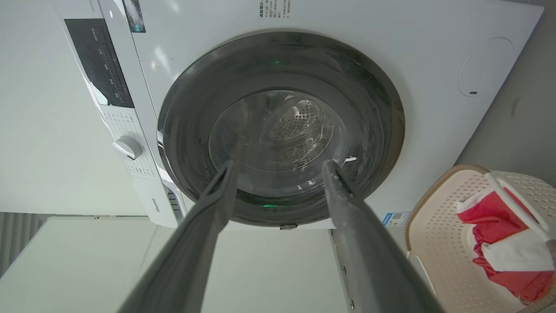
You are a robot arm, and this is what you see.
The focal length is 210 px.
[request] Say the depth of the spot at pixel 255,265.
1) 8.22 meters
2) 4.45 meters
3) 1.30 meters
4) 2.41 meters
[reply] 3) 1.30 meters
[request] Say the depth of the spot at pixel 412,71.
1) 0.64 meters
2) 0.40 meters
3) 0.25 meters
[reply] 2) 0.40 meters
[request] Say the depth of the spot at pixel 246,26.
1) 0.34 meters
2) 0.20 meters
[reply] 1) 0.34 meters
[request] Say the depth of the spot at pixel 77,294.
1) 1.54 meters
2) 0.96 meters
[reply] 2) 0.96 meters
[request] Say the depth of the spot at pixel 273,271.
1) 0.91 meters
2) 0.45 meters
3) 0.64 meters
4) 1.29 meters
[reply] 4) 1.29 meters
